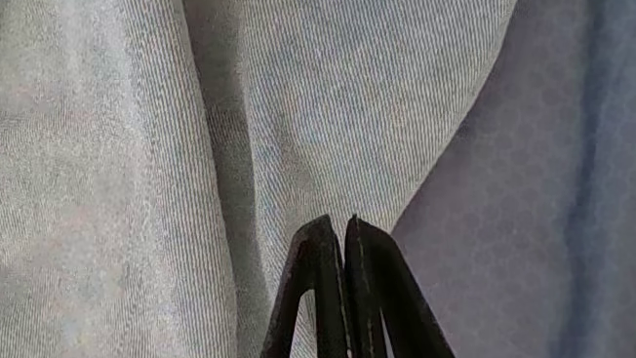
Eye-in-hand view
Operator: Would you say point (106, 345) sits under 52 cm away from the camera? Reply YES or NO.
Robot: YES
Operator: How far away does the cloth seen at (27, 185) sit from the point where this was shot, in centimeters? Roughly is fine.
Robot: 22 cm from the camera.
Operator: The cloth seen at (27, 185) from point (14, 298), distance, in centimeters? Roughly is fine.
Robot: About 4 cm, straight-line.
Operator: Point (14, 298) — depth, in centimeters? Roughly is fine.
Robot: About 23 cm from the camera.
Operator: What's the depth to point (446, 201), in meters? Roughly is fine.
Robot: 0.22 m, roughly.
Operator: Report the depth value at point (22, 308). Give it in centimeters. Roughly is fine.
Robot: It's 23 cm away.
